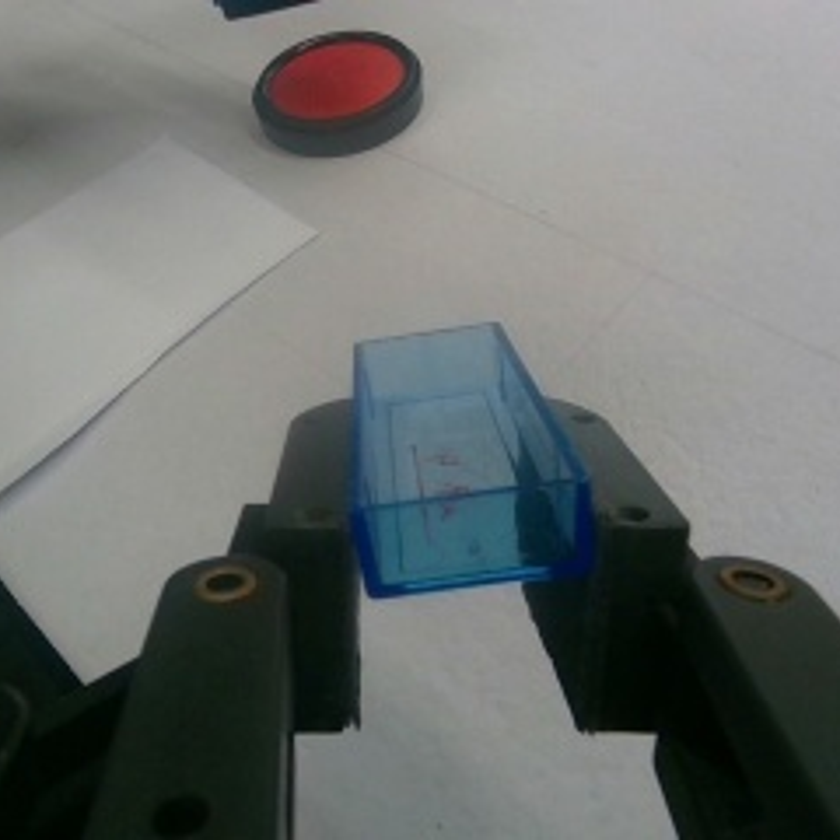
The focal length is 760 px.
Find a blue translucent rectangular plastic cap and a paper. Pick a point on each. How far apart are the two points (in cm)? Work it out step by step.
Blue translucent rectangular plastic cap: pixel (470, 505), depth ≈ 7.9 cm
Paper: pixel (5, 348), depth ≈ 26.1 cm
Difference across the image ≈ 14.1 cm
Depth difference = 26.1 - 7.9 = 18.2 cm
Straight-line distance = √(difference across the image² + depth difference²) = √(14.1² + 18.2²) = 23.0 cm
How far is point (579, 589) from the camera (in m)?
0.08
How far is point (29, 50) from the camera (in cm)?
38.1
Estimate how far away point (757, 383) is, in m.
0.21
